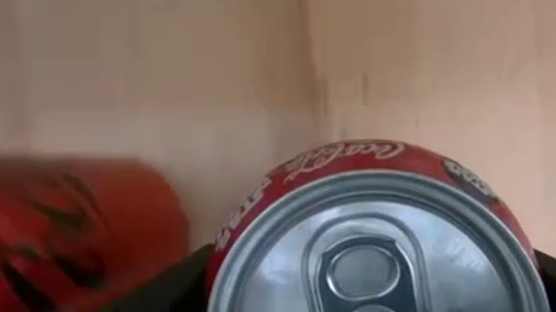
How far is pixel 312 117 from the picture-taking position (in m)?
0.198

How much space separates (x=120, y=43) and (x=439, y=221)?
17.5cm

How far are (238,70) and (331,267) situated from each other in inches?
5.50

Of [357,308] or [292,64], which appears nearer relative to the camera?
[357,308]

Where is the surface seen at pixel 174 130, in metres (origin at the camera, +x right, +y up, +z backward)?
(-0.044, 0.011, -0.206)

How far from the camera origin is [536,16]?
18.8cm

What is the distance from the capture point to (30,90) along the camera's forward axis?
0.703 ft

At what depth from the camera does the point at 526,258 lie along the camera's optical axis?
73mm

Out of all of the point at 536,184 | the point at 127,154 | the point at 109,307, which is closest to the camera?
the point at 109,307

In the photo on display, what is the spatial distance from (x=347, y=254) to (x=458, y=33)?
0.487ft

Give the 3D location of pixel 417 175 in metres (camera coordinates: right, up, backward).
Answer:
(0.024, -0.003, -0.076)

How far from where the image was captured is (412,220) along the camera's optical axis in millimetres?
76

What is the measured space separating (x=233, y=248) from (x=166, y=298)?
0.014 meters

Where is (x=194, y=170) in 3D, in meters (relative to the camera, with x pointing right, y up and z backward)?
(-0.035, -0.006, -0.204)

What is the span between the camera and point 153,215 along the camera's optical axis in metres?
0.179

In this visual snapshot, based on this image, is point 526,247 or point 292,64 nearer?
point 526,247

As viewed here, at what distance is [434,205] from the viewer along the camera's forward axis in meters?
0.075

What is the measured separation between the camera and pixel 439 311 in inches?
2.95

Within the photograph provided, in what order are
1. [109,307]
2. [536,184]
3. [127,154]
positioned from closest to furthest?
[109,307]
[536,184]
[127,154]

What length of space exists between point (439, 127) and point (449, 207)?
0.125 metres

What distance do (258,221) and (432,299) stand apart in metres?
0.033

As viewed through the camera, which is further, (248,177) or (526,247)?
(248,177)

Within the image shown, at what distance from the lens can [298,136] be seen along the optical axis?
7.83 inches
